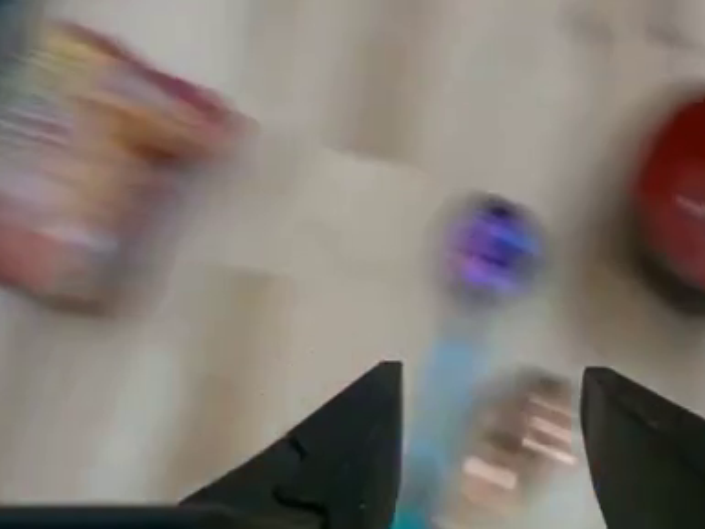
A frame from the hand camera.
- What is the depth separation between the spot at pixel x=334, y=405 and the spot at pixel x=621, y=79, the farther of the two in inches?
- About 10.3 inches
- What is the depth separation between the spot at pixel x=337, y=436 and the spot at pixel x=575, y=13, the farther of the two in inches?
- About 11.5 inches
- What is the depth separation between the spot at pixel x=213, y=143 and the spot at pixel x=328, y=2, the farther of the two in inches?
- About 2.3 inches
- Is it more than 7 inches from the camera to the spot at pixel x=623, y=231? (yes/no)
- Yes
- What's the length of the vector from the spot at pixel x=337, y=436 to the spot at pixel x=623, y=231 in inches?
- About 11.1 inches
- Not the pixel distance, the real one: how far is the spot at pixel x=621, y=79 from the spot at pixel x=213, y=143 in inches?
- About 9.5 inches
